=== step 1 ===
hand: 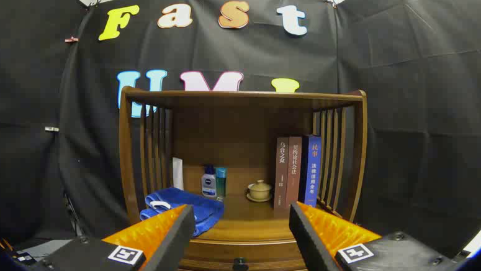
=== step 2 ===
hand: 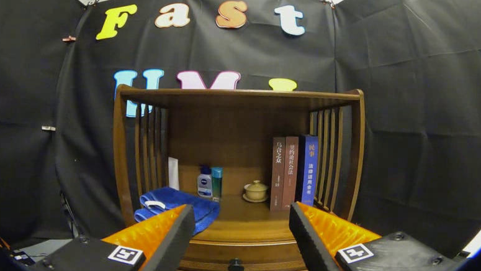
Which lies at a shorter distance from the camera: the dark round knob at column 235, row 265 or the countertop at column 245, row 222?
dark round knob
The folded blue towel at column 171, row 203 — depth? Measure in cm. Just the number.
48.8
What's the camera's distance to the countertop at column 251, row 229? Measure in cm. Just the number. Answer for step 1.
48.3
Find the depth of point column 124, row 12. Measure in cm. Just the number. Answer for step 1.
101.9
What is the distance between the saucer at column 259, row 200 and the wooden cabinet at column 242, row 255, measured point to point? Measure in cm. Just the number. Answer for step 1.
26.8
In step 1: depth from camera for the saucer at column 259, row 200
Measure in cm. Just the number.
65.9
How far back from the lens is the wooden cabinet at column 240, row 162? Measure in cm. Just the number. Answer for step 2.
73.9
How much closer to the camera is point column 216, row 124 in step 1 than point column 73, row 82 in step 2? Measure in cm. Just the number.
20.8
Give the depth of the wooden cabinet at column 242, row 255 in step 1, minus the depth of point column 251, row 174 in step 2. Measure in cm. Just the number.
-33.2
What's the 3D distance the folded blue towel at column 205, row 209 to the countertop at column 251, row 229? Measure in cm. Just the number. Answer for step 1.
13.2
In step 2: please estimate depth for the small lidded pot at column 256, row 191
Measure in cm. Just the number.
64.7
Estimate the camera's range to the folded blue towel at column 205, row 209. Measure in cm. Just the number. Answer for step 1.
49.4
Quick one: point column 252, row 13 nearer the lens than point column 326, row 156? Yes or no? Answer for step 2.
no
